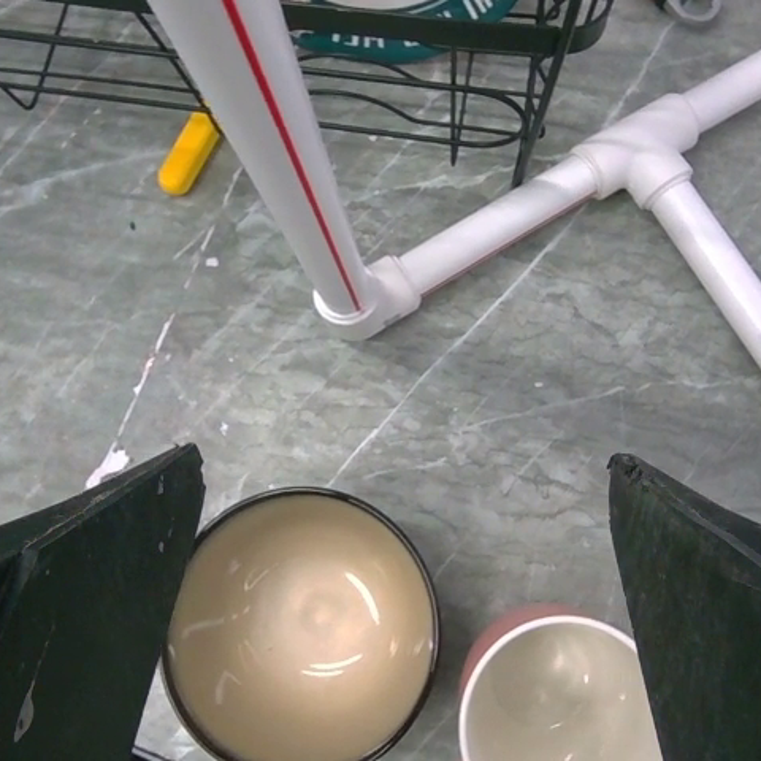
Q: Suppose a hand presses on the camera-view right side of the pink mug near (550,677) and shoves it sideways; will the pink mug near (550,677) go toward the gripper or away from the gripper?
A: Toward the gripper
Q: Once the photo is flipped left to right, which side of the frame holds the pink mug near (550,677), right or left?
A: Left
